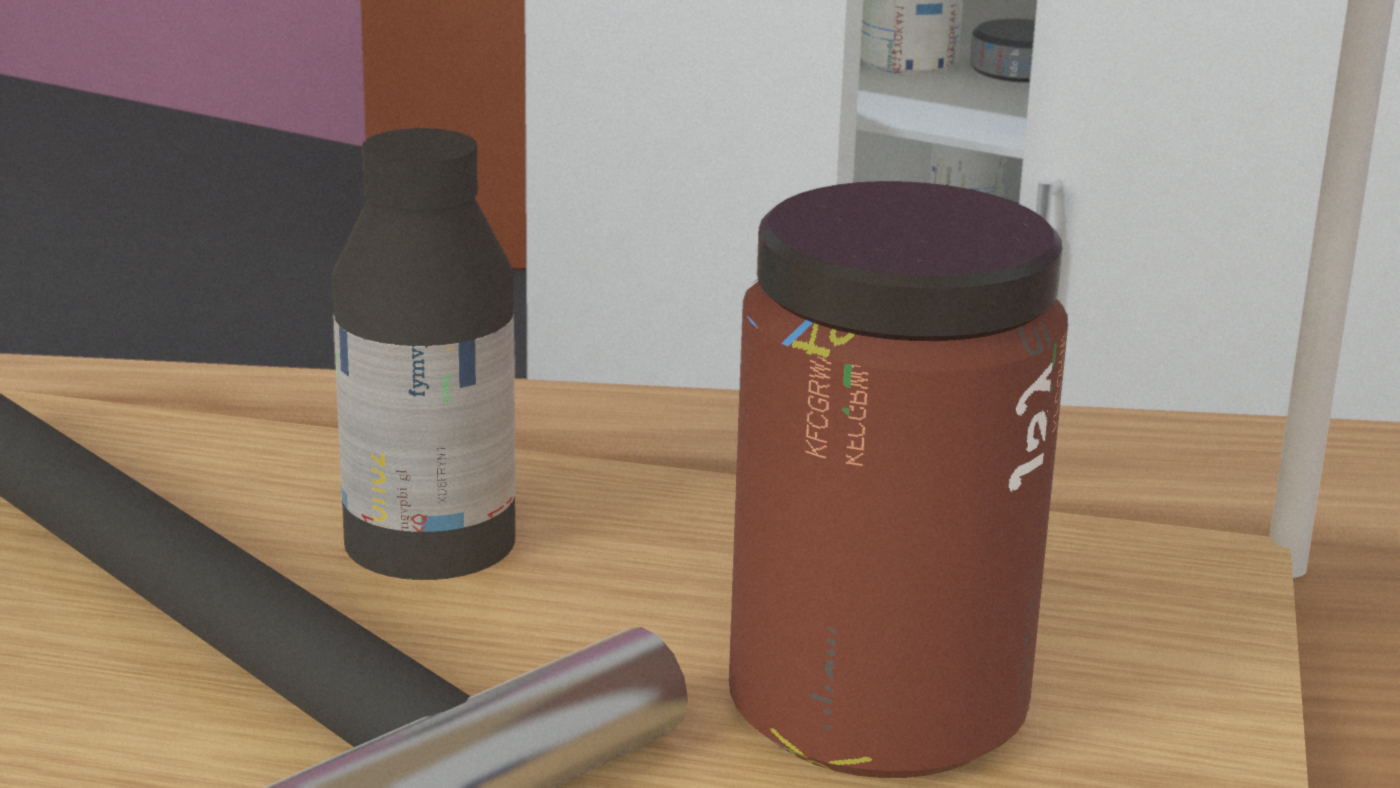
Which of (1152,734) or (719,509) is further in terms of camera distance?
(719,509)

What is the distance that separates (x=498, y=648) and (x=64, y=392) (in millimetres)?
242

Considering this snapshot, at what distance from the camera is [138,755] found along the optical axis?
52.1 cm

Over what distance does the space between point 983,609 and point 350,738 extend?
15.0 centimetres

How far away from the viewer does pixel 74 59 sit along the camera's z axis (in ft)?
11.20

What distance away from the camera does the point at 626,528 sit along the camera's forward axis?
0.64 meters

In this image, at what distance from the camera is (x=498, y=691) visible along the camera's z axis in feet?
1.65

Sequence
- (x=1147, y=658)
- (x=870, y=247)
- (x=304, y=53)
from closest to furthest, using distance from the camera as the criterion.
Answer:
1. (x=870, y=247)
2. (x=1147, y=658)
3. (x=304, y=53)

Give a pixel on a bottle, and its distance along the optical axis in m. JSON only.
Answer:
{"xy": [425, 365], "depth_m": 0.578}

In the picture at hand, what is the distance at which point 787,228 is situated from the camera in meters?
0.49

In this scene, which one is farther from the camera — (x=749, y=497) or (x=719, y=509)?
(x=719, y=509)

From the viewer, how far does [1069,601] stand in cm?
60.2

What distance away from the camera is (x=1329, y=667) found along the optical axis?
59.4cm

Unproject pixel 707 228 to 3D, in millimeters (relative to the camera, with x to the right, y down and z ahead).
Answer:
(6, -124, 1641)

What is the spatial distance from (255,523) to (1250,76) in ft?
3.52

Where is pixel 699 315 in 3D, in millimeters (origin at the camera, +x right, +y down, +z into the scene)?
(0, -60, 1676)

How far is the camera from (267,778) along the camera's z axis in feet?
1.69

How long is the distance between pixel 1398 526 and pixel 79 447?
393 millimetres
